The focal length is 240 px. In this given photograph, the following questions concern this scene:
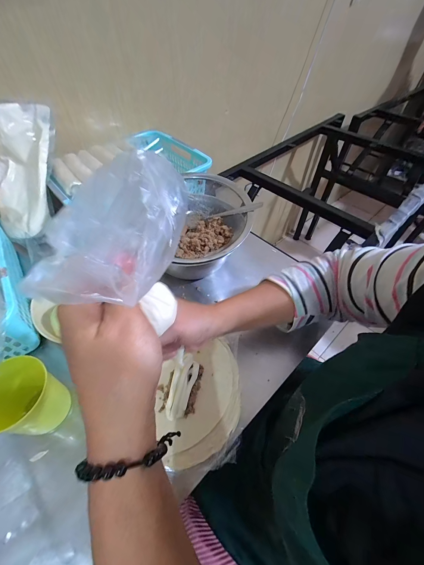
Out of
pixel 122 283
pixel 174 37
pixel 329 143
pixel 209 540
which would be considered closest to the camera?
pixel 122 283

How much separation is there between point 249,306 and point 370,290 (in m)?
0.134

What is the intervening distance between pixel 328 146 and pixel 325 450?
1067 millimetres

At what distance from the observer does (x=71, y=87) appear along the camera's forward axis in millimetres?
483

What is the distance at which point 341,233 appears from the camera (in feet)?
2.109

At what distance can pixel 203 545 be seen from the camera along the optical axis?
0.352 meters

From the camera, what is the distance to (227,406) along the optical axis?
31.2 centimetres

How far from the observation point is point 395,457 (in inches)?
6.40

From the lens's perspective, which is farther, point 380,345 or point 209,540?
point 209,540

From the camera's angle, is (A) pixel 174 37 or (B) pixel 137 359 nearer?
(B) pixel 137 359

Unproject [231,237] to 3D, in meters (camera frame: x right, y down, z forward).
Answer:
(0.035, -0.080, 0.421)

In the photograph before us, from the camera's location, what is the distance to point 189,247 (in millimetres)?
403

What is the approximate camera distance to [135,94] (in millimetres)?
576

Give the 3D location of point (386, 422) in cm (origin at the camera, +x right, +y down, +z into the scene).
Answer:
(12.8, 10.3, 17.5)

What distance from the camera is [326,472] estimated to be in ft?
0.645

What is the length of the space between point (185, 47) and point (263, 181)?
414mm

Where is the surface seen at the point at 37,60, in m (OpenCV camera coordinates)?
(-0.317, -0.403, 0.432)

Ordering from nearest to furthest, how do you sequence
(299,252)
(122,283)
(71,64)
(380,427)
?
(122,283), (380,427), (71,64), (299,252)

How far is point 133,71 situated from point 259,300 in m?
0.612

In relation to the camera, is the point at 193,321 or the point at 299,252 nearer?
the point at 193,321

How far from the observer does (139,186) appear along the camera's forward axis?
11.5cm

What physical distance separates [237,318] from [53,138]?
47.8 centimetres

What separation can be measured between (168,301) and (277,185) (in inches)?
24.32
